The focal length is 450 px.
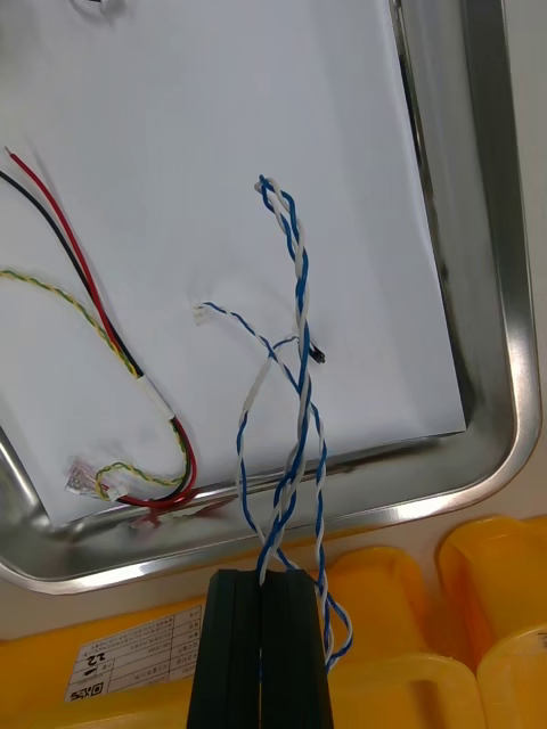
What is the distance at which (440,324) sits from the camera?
189 mm

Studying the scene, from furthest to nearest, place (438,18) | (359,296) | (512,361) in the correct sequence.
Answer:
(359,296) → (512,361) → (438,18)

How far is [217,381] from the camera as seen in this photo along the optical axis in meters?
0.20

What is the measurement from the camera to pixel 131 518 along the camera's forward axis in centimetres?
22.7

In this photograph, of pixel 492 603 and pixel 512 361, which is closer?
pixel 512 361

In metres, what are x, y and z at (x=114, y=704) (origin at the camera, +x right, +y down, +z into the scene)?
(-0.065, 0.149, 0.194)

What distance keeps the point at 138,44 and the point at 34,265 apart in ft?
0.30

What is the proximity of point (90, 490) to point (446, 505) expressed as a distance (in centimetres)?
17.0

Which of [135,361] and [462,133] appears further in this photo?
[135,361]

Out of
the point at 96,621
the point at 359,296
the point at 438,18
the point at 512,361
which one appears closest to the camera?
the point at 438,18

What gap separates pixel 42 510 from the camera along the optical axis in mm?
229

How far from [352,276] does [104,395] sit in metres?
0.12

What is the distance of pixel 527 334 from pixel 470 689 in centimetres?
14.3

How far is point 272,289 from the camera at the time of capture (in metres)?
0.19

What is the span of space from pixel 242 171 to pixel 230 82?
3.0 centimetres

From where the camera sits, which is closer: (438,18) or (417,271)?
(438,18)

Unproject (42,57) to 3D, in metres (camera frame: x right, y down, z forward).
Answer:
(-0.078, -0.109, 0.157)

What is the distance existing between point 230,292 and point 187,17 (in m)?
0.10

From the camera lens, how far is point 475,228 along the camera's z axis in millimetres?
157

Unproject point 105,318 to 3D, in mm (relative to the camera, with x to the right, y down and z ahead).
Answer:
(-68, -20, 192)

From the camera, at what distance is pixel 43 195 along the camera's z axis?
0.17m

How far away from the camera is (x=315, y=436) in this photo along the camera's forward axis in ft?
0.69

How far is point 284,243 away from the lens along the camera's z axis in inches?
7.06
